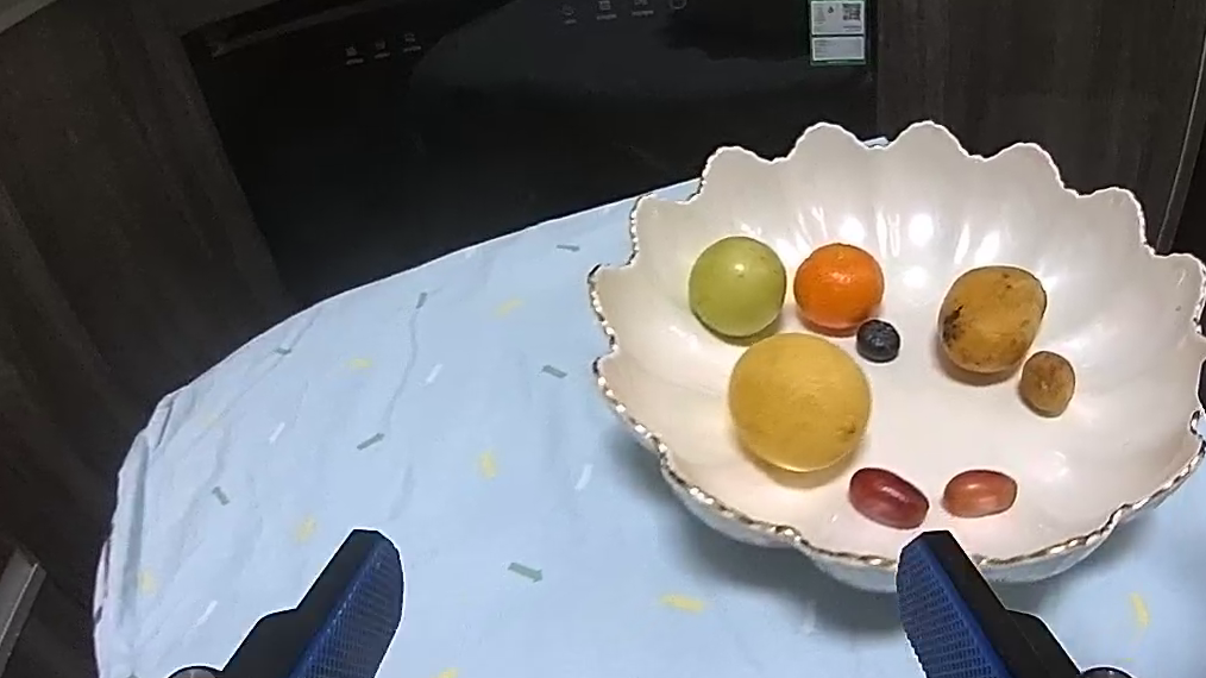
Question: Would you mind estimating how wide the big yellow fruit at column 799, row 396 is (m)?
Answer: 0.057 m

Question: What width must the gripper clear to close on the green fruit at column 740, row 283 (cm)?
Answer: 4.7 cm

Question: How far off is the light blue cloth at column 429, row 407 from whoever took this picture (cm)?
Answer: 36.9 cm

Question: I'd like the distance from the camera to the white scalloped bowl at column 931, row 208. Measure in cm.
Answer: 39.0 cm

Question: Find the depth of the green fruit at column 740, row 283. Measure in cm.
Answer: 34.4 cm

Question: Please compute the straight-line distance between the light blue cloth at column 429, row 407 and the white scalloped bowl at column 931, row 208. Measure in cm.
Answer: 29.7 cm

